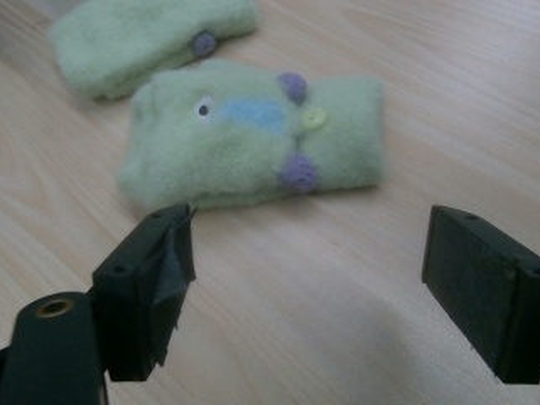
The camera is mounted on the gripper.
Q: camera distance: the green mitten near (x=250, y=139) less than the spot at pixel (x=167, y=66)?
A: Yes.
